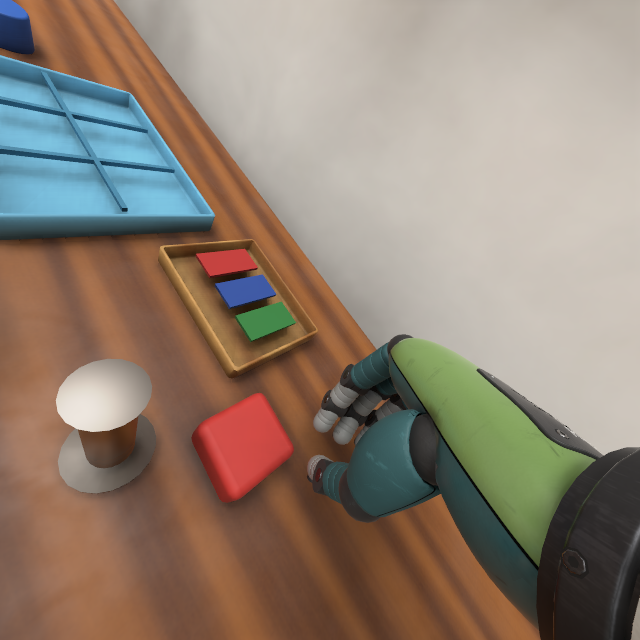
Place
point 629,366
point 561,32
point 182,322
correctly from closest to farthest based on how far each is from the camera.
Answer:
point 182,322, point 561,32, point 629,366

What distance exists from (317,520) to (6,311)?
0.245 m

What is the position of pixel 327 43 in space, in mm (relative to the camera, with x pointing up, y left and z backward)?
(551, -15, -529)

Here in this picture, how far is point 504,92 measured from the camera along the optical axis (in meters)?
0.387

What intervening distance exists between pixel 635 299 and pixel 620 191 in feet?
0.477

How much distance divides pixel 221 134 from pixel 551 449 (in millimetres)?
1013

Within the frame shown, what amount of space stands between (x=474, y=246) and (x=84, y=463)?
55.1cm

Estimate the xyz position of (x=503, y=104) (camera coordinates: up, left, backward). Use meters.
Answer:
(0.318, -0.270, -0.391)

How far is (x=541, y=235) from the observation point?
1.328 feet

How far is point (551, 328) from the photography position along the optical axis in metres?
0.429

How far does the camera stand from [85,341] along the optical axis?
0.177 m

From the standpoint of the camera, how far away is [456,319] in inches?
20.42

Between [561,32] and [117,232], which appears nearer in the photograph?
[117,232]

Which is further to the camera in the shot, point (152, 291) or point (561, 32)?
point (561, 32)

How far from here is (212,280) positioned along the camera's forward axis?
0.838ft

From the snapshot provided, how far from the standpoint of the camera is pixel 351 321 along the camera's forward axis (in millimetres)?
338

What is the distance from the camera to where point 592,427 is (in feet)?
1.412

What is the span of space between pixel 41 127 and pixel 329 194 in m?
0.483

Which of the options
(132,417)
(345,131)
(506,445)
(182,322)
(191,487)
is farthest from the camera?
(345,131)

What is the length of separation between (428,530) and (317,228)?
0.614m

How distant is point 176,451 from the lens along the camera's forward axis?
0.559ft

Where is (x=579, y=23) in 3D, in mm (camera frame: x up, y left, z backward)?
(366, -320, -328)

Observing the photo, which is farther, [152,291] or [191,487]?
[152,291]
